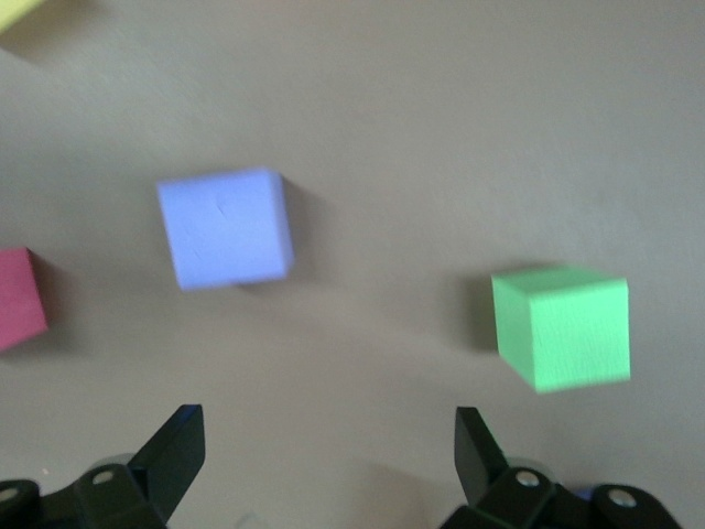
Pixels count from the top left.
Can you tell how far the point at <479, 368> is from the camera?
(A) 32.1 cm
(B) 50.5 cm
A
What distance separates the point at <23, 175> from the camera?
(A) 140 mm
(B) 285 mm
B
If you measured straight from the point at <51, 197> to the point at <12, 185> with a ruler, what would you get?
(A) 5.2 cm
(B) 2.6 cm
B
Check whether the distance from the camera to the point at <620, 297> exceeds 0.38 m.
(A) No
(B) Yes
A
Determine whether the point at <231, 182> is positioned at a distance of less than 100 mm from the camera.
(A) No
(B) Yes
A
